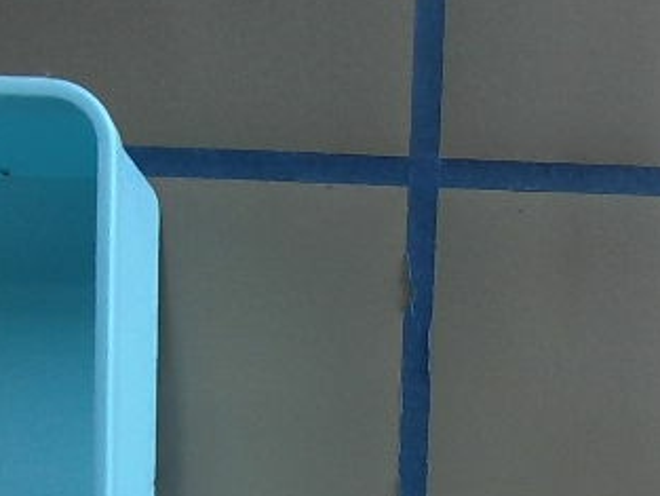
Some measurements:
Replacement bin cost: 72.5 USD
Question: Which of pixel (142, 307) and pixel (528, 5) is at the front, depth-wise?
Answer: Pixel (142, 307), it seems.

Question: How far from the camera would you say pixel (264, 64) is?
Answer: Roughly 34.2 centimetres from the viewpoint.

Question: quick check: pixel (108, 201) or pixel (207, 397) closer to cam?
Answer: Pixel (108, 201) is the nearer one.

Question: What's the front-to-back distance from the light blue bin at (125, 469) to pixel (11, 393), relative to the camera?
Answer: Looks like 7.5 centimetres.

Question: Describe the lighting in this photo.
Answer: The lighting is dim and fairly even.

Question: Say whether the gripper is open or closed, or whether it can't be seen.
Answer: The gripper can't be seen.

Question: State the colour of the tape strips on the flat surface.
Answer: The tape strips are dark blue.

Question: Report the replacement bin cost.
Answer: 72.5 USD

